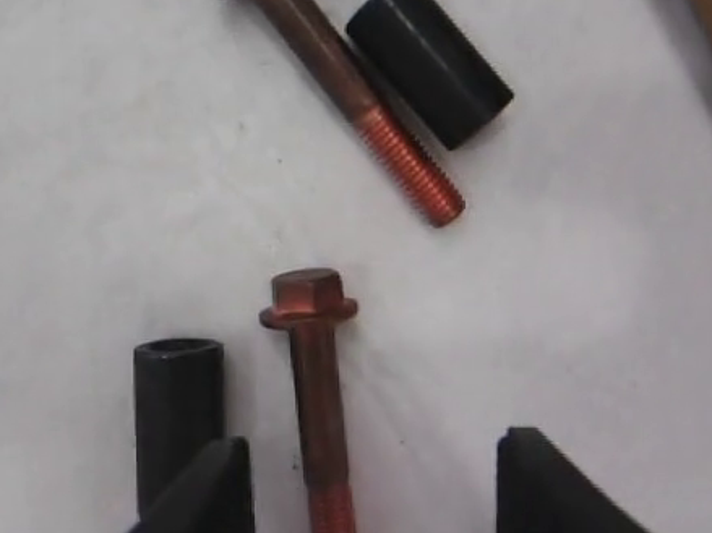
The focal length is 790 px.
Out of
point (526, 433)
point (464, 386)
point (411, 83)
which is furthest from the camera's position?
point (464, 386)

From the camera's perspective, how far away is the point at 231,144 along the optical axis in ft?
0.559

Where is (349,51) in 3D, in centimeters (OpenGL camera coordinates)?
(-0.1, 4.4, -16.2)

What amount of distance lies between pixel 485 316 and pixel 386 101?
53 mm

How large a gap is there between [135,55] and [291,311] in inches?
2.49

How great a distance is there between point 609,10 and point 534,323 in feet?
0.232

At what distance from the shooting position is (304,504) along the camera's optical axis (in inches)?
7.04

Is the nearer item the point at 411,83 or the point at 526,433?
the point at 526,433

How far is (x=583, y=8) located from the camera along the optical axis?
0.173 meters

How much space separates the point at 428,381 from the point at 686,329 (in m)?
0.060

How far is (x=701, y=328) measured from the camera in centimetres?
18.2

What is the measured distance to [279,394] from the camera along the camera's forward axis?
17.6cm

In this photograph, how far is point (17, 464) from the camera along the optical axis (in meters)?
0.173

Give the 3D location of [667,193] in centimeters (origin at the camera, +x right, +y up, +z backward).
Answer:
(7.0, 1.6, -17.8)

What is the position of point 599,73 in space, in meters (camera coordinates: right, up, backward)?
(0.054, 0.043, -0.175)

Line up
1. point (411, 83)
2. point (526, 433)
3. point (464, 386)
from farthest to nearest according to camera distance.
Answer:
point (464, 386) > point (411, 83) > point (526, 433)

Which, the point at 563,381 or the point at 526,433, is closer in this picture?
the point at 526,433

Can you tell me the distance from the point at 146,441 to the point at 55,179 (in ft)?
0.189

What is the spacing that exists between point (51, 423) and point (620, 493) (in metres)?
0.127

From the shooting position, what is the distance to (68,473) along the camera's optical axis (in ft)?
0.571

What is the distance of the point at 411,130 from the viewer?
17.3 cm

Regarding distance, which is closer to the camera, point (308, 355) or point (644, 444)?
point (308, 355)

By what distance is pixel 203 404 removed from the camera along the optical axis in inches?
6.30
